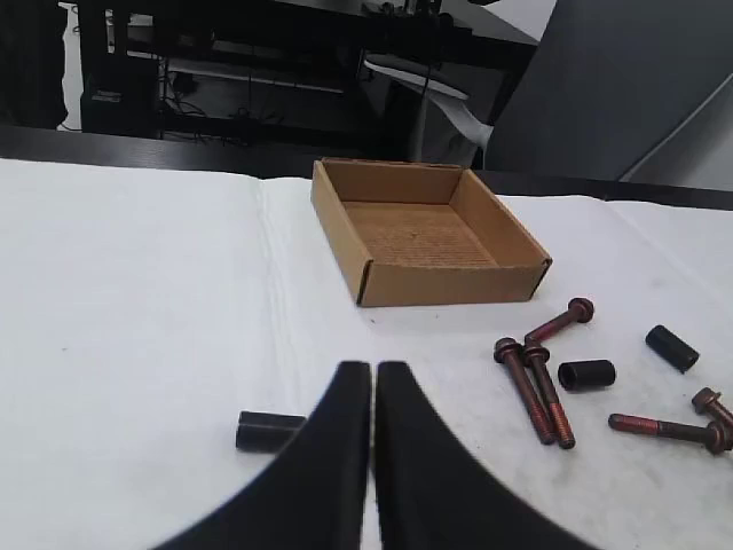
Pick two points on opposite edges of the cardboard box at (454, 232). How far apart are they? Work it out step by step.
Real span ~ 16.4 cm
Endpoints: (325, 232), (527, 232)
Apparent span = 527 - 325 = 202 px
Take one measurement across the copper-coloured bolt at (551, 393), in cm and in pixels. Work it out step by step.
Real span ~ 7.4 cm
Endpoints: (530, 341), (572, 446)
Apparent span = sqrt((572 - 530)**2 + (446 - 341)**2) = 113 px
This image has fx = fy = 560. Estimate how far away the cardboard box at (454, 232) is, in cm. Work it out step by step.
Distance = focal length * real span / apparent span = 560 * 16.4 / 202 = 45.5 cm
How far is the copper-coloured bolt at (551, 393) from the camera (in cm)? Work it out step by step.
Distance = focal length * real span / apparent span = 560 * 7.4 / 113 = 36.7 cm
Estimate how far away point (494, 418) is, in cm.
34.0
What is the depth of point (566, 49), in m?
1.150
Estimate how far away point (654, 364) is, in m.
0.419
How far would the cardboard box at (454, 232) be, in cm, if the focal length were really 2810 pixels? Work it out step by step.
Distance = focal length * real span / apparent span = 2810 * 16.4 / 202 = 228.1 cm
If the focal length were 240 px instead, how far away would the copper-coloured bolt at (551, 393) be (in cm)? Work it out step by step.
Distance = focal length * real span / apparent span = 240 * 7.4 / 113 = 15.7 cm
